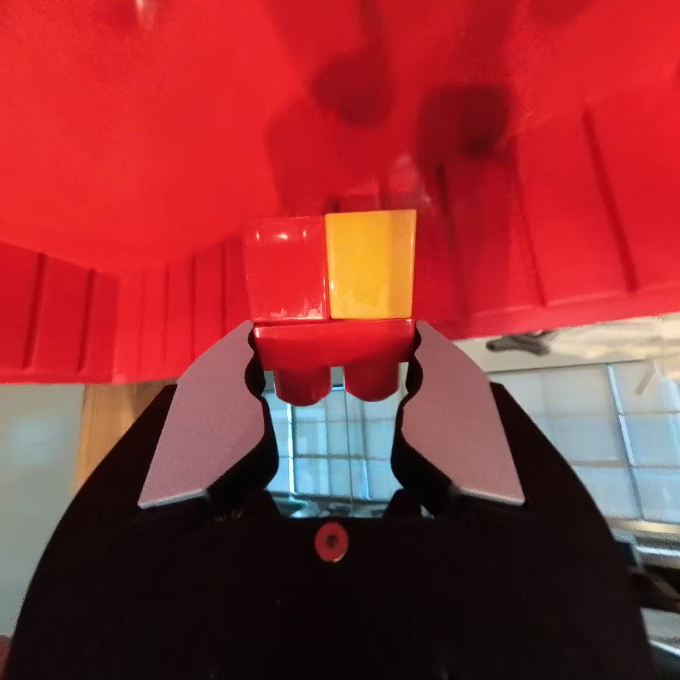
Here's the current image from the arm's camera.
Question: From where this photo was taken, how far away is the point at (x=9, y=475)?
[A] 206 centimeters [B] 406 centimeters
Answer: [A]

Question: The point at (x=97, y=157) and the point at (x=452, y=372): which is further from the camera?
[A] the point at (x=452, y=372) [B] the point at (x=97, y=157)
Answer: [B]

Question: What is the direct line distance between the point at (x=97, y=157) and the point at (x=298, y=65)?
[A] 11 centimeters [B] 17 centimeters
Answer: [A]

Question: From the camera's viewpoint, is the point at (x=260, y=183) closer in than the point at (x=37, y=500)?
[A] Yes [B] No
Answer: [A]

